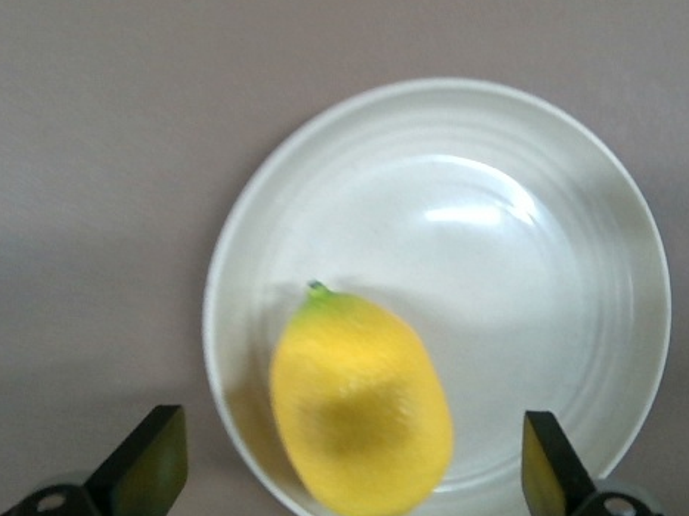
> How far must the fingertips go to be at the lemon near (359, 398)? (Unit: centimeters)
~3.3 centimeters
